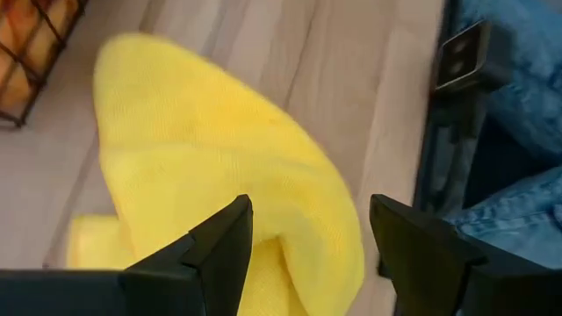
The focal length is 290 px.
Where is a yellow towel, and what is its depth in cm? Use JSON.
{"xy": [202, 145], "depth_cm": 17.5}
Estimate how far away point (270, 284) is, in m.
0.20
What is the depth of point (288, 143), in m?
0.20
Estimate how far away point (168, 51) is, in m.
0.20
